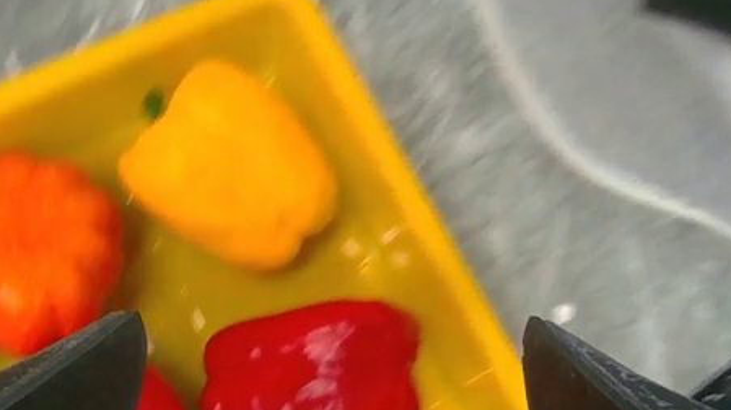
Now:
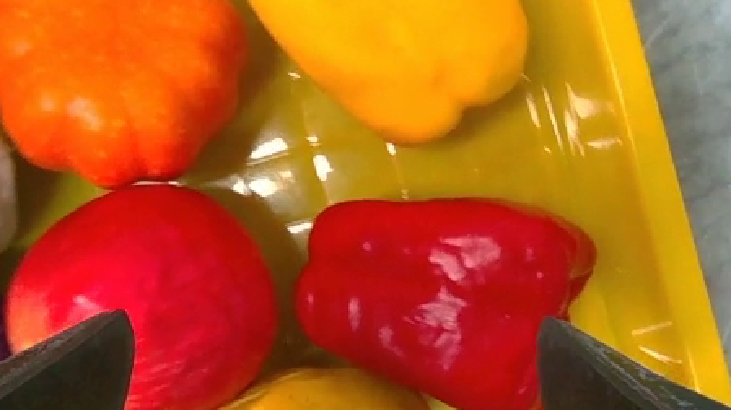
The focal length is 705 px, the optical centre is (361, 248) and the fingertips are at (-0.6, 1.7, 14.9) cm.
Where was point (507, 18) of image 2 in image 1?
[319, 170]
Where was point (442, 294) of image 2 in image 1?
[320, 371]
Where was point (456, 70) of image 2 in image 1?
[292, 211]
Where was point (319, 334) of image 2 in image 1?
out of view
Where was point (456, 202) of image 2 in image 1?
[312, 306]
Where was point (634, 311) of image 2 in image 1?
[459, 365]
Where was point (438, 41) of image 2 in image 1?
[276, 193]
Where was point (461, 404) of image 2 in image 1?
out of view
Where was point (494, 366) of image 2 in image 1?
out of view
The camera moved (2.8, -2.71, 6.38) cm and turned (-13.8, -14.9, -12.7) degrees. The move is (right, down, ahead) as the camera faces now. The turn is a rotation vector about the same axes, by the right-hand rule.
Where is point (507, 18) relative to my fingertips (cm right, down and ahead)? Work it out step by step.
Match in image 1: (319, 170)
Lens distortion: small
Corrected for the turn = (319, 170) rotated by (13.8, 14.9, 12.7) degrees = (547, 0)
Parallax in x = 547 − 507 = 40 px
Pixels from centre = 547 − 361 = 186 px
Depth = (focal length × move right − pixels from centre × move ahead) / parallax = (705 × 2.8 − 186 × 6.38) / 40 = (1974 − 1186.68) / 40 = 787.32 / 40 = 19.7 cm
Right of the camera = (x − centre x) × depth / focal length = (507 − 361) × 19.7 / 705 = 4.1 cm
Down from the camera = (y − centre y) × depth / focal length = (18 − 248) × 19.7 / 705 = -6.4 cm
Offset = (right, down, depth) − fingertips = (4.1, -6.4, 19.7) − (-0.6, 1.7, 14.9) = (4.7, -8.1, 4.8) cm
Is that point where the fingertips would close? no
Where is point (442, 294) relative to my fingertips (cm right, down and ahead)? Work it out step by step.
Match in image 1: (320, 371)
Lens distortion: small
Corrected for the turn = (320, 371) rotated by (13.8, 14.9, 12.7) degrees = (497, 209)
Parallax in y = 209 − 294 = -85 px
Pixels from centre = 209 − 248 = -39 px
Depth = (focal length × move down − pixels from centre × move ahead) / parallax = (705 × (-2.71) − (-39) × 6.38) / (-85) = (-1910.55 − (-248.82)) / (-85) = -1661.73 / (-85) = 19.5 cm
Right of the camera = (x − centre x) × depth / focal length = (442 − 361) × 19.5 / 705 = 2.2 cm
Down from the camera = (y − centre y) × depth / focal length = (294 − 248) × 19.5 / 705 = 1.3 cm
Offset = (right, down, depth) − fingertips = (2.2, 1.3, 19.5) − (-0.6, 1.7, 14.9) = (2.8, -0.4, 4.6) cm
Is that point where the fingertips would close? no
